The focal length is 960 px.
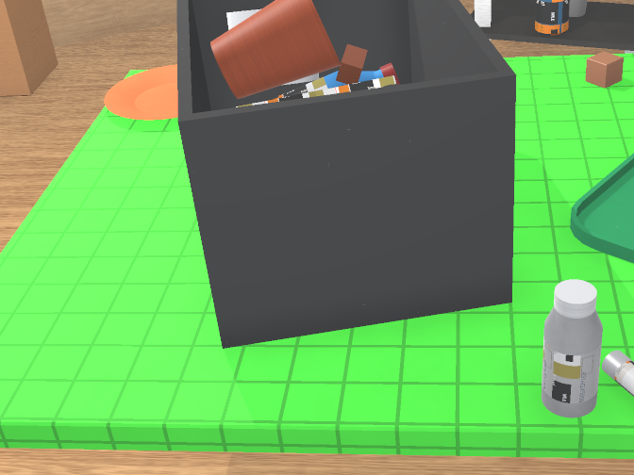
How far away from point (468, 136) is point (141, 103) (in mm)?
640

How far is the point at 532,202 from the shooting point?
986 millimetres

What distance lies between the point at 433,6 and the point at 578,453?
0.458 m

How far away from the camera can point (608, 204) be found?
3.161ft

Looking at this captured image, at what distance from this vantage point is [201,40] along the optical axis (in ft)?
3.505

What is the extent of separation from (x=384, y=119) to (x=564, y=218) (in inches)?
11.95

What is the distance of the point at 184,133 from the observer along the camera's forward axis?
0.722 m

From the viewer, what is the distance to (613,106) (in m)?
1.151

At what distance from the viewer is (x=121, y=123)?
1239 millimetres

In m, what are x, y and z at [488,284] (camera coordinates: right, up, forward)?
(0.150, -0.041, 0.835)

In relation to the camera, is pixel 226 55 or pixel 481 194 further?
pixel 226 55

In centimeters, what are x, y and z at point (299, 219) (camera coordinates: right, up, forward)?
(-1.4, 1.5, 77.5)

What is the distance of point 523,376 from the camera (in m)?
0.768

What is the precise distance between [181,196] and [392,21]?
310 mm

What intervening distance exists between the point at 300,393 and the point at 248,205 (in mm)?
158

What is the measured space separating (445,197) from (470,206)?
2.4 centimetres

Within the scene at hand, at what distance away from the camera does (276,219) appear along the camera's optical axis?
30.41 inches

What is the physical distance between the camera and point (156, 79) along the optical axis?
132.7cm

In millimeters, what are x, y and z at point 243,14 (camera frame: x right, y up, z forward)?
(-75, 228, 979)
